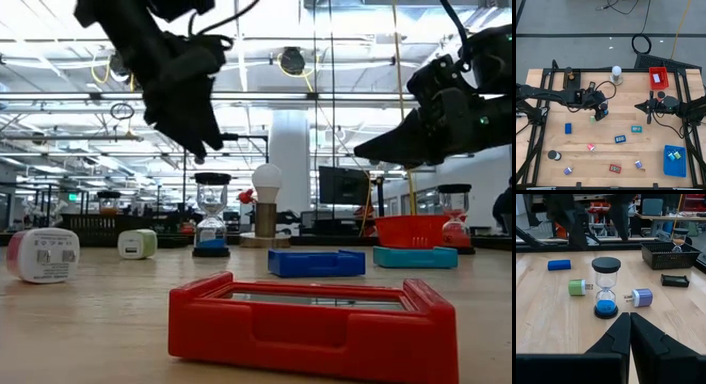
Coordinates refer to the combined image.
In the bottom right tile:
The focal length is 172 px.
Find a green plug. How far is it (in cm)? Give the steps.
Pixel: (577, 287)
Edges: (568, 287), (592, 287)
Size in pixels = 592 − 568 = 24 px
Real size ≈ 5.3 cm
Distance = focal length × real size ÷ size in pixels = 172 × 5.3 ÷ 24 = 38.0 cm
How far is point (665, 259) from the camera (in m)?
0.475
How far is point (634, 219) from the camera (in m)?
2.180
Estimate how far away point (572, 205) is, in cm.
22.9
